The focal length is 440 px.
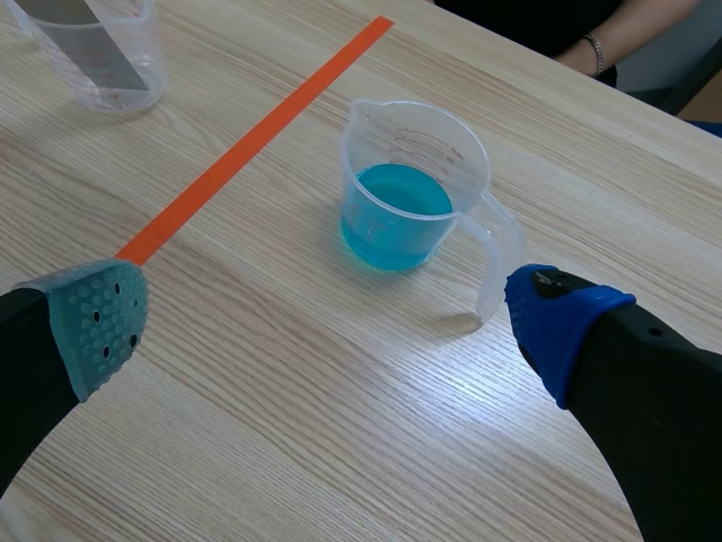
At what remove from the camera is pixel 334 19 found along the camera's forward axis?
1.516ft

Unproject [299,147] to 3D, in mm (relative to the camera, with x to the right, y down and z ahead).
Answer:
(-57, -102, 370)

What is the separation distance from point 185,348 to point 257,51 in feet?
0.973

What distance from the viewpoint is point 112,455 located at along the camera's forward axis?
24.4cm

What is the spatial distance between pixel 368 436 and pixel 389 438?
13 mm

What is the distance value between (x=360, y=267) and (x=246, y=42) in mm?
266

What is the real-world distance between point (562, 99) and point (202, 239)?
1.238 ft

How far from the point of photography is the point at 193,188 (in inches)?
13.20

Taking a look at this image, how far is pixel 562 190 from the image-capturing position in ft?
1.278

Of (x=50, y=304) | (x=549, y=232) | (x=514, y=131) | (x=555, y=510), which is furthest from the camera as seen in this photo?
(x=514, y=131)

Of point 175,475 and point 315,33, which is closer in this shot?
point 175,475

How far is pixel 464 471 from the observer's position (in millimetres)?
266

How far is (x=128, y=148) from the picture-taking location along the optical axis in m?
0.346

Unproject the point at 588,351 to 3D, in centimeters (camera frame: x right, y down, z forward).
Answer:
(4.4, 1.6, 8.7)

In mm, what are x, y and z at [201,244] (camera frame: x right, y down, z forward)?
(-119, -17, 314)

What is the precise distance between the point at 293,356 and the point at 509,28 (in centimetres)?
59.1

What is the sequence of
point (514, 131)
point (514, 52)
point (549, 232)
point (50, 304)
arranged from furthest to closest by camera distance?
point (514, 52), point (514, 131), point (549, 232), point (50, 304)

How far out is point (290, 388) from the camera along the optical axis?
0.902 feet

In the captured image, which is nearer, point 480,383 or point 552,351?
point 552,351

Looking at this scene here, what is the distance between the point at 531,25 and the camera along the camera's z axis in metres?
0.630

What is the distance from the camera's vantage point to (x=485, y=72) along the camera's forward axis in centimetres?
45.4

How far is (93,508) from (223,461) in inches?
2.71

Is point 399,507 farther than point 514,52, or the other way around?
point 514,52
